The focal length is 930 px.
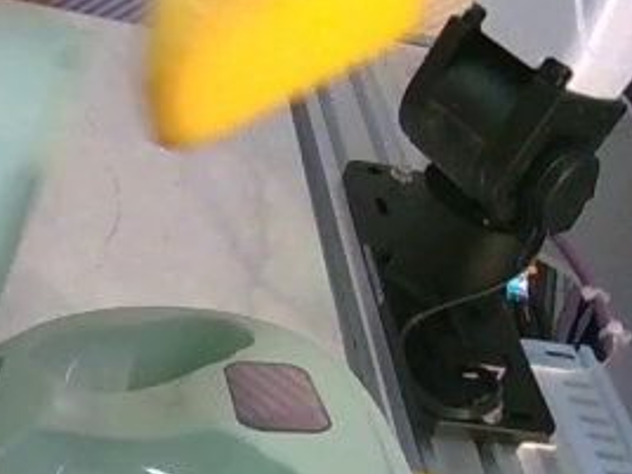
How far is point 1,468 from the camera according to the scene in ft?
0.230

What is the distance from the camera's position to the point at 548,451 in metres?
0.457

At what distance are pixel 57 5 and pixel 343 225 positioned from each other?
0.327 m

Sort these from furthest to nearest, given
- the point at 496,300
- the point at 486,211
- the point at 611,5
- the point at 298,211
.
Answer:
the point at 298,211 → the point at 496,300 → the point at 486,211 → the point at 611,5

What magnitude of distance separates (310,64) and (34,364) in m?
0.040

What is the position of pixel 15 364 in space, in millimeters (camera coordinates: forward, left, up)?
(85, 28, -12)

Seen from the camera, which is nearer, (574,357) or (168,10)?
(168,10)

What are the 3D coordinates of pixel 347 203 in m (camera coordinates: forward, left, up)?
(0.558, -0.017, 0.020)

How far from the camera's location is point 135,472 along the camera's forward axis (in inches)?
2.89

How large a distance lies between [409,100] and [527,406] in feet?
0.506

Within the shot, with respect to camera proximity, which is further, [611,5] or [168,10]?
[611,5]

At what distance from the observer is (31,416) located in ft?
0.251

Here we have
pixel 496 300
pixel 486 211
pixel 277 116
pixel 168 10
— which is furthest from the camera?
pixel 277 116

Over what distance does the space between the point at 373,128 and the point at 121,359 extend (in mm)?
557

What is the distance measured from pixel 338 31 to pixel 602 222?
0.572 m

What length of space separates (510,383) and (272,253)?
134 millimetres

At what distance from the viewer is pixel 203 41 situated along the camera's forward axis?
0.079m

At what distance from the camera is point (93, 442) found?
0.075 m

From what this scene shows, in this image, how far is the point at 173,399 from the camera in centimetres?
8.2

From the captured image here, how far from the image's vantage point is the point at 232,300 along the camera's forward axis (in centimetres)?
46.1

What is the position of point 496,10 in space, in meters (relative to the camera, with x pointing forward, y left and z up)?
(0.410, -0.077, 0.098)

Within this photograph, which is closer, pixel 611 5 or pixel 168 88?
pixel 168 88

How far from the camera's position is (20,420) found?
75 millimetres
